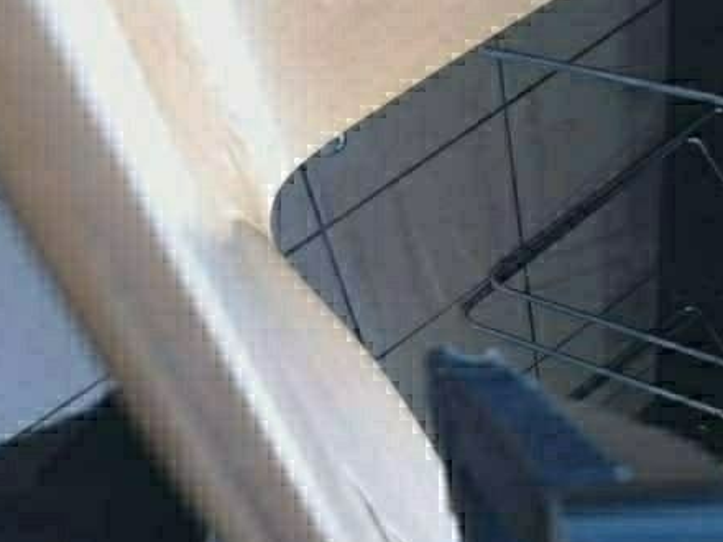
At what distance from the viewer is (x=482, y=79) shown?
1.334m

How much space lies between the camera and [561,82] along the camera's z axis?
1415 mm

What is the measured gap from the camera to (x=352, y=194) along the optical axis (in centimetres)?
127.1

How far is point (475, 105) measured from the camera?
1.349 m

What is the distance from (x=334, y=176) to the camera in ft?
4.065
